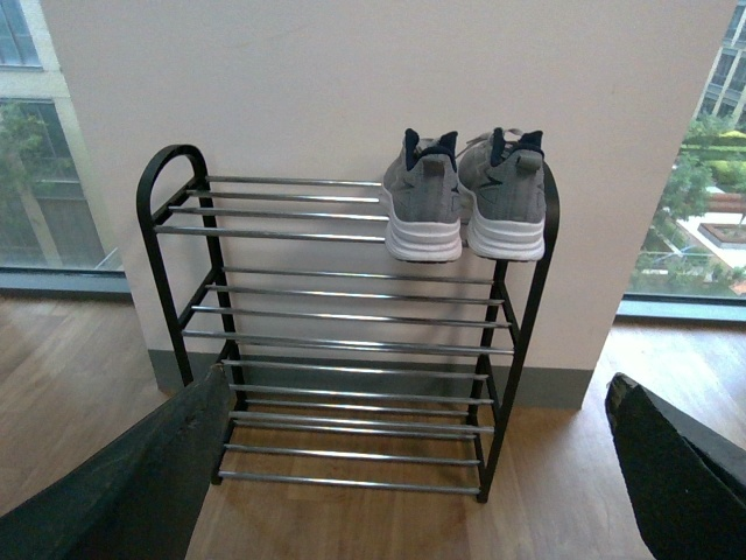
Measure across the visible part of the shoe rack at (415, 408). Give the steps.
True size ≈ 50.4 cm
Edges: (163, 313), (531, 335)
Size in pixels = √((531 − 163)² + (335 − 313)²) = 369 px
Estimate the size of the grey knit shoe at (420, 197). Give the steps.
True size ≈ 14.0 cm
Edges: (419, 136), (423, 261)
Size in pixels = √((423 − 419)² + (261 − 136)²) = 125 px
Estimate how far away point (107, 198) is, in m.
0.729
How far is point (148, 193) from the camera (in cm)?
54.4
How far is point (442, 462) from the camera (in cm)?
82.2
